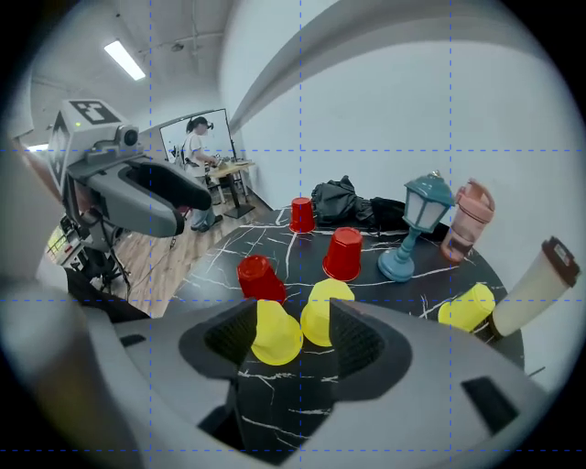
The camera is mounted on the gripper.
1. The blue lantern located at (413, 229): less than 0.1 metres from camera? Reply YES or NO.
NO
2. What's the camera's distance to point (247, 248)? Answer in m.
Roughly 0.331 metres
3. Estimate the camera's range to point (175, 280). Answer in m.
Roughly 1.138 metres
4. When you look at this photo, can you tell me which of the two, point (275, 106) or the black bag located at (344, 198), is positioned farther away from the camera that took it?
Point (275, 106)
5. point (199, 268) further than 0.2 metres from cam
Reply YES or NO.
YES
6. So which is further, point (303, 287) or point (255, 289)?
Point (303, 287)
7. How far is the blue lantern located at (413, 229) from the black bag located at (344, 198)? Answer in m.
Roughly 0.220 metres
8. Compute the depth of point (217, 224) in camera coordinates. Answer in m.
Roughly 1.976 metres
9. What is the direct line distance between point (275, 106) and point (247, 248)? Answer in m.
Roughly 1.265 metres
